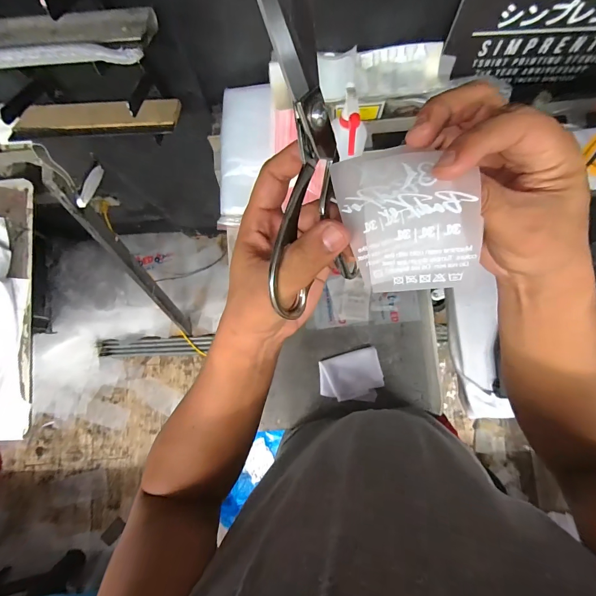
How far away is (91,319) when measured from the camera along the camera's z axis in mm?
1486

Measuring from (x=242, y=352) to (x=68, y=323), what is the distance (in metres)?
1.579

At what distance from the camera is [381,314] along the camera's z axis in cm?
65.6

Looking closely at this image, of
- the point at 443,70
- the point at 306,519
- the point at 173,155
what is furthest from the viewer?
the point at 173,155

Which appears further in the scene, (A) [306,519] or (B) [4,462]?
(B) [4,462]

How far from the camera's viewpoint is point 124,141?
1.116m

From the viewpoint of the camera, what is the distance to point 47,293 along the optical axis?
1.404 metres

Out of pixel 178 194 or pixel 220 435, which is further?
pixel 178 194

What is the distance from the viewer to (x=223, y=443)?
0.320 metres

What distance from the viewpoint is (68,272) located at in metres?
1.478

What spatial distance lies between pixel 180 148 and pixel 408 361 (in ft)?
3.914

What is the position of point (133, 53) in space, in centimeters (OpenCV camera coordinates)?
(-21.5, -31.8, 42.1)

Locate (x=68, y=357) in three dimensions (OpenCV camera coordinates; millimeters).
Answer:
(-1059, 273, 1492)

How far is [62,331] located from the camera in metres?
1.467

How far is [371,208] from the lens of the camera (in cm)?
18.5

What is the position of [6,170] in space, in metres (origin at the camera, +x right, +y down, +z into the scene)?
(-0.700, -0.306, 0.775)

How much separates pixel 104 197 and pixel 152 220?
25.5 centimetres

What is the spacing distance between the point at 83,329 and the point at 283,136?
4.493 ft

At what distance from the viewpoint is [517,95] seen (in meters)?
0.703

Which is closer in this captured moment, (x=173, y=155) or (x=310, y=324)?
(x=310, y=324)

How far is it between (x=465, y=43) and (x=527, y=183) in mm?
622

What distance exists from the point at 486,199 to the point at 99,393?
170.1 cm

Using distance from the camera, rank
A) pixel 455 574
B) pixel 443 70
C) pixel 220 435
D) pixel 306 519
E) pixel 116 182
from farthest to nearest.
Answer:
pixel 116 182 → pixel 443 70 → pixel 220 435 → pixel 306 519 → pixel 455 574
